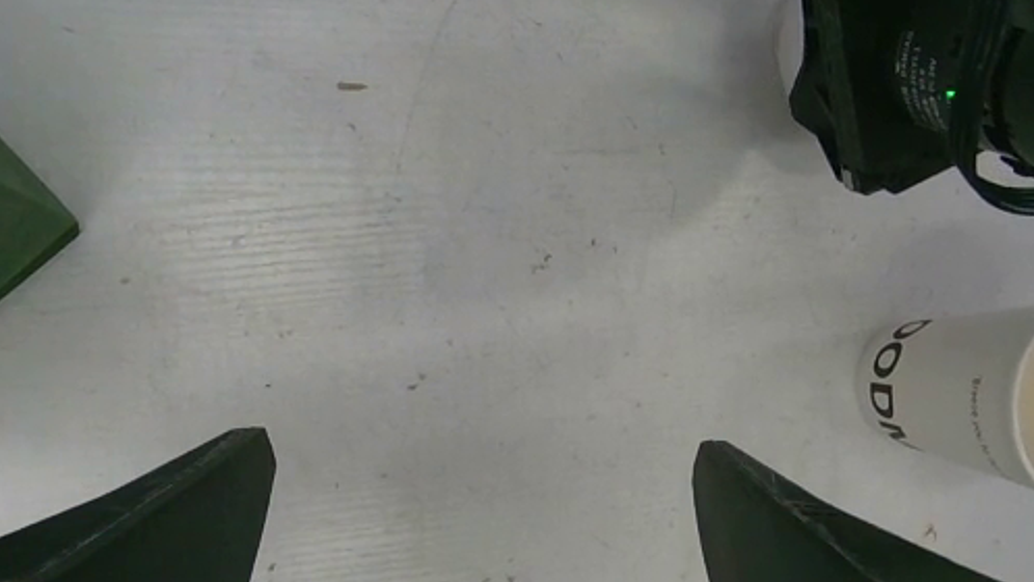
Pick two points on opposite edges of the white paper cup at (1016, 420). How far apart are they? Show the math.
True span ~ 6.9 cm
Opposite edges: (1016, 310), (1016, 481)
Span in the image = 481 - 310 = 171 px
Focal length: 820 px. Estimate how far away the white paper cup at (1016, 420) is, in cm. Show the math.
Depth = focal length * true span / span in the image = 820 * 6.9 / 171 = 33.1 cm
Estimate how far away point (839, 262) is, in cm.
41.7
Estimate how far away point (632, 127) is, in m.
0.383
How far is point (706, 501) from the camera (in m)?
0.139
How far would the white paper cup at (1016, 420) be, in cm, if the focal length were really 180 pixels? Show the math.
Depth = focal length * true span / span in the image = 180 * 6.9 / 171 = 7.3 cm
